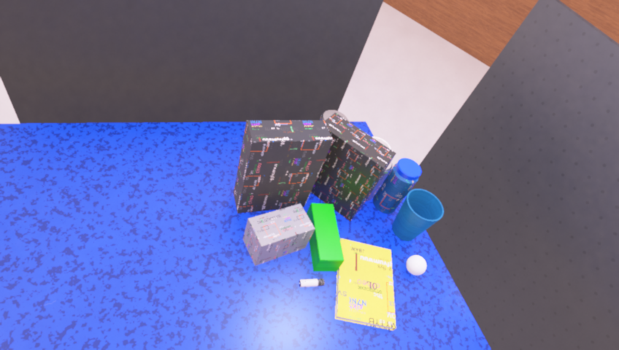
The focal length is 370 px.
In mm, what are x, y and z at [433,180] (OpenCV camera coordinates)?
(469, 21, 1393)

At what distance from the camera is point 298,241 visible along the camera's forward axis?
742mm

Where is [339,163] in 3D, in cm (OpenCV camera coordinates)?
(6.5, -2.4, 78.7)

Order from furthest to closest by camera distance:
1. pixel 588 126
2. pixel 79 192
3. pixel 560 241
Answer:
pixel 560 241
pixel 588 126
pixel 79 192

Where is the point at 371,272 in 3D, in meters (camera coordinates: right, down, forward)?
(0.130, 0.206, 0.776)

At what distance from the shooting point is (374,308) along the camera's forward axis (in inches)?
28.57

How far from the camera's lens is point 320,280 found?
28.86 inches

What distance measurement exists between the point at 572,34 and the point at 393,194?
601mm

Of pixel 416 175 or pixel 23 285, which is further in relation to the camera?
pixel 416 175

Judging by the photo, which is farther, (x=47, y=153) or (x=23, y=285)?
(x=47, y=153)

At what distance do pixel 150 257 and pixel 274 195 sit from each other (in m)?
0.267

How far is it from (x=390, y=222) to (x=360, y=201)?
0.136 meters

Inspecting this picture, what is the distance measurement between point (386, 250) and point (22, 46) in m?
0.960

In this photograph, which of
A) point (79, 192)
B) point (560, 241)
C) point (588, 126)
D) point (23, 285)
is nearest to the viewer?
point (23, 285)

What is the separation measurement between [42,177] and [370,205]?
71.3cm

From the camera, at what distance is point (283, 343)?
0.651 m

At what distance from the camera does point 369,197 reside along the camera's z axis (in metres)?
0.908

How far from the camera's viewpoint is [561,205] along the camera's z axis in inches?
37.59

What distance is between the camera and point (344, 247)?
2.621 ft

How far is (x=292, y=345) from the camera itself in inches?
25.68

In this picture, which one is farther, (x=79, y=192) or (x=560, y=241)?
(x=560, y=241)

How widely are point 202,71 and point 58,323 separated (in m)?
0.707

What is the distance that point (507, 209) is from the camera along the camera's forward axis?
1.103m
